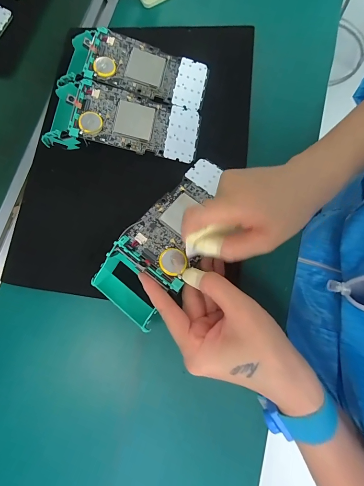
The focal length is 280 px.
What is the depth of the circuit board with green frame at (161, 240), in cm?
27.3
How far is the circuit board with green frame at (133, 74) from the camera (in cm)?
32.3
